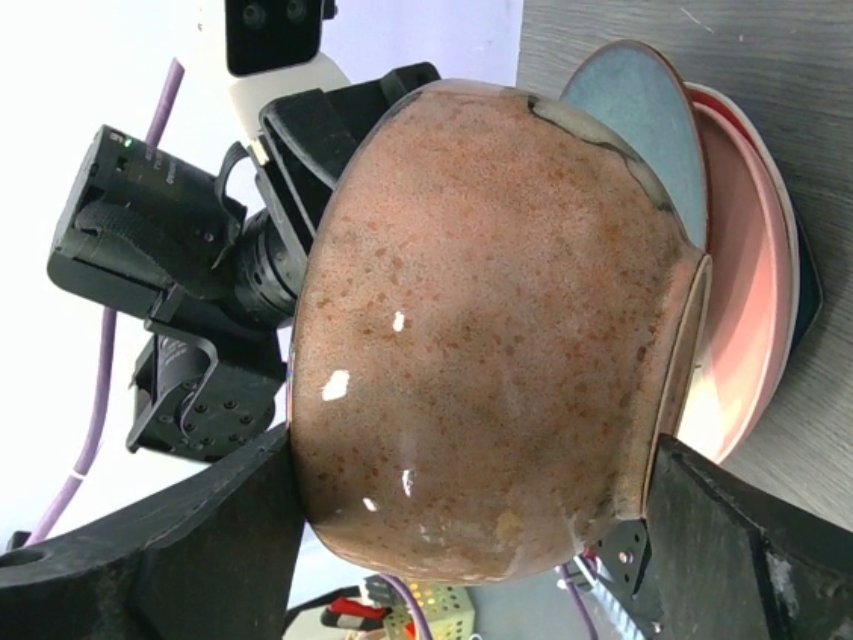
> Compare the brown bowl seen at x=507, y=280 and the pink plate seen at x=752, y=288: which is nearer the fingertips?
the brown bowl
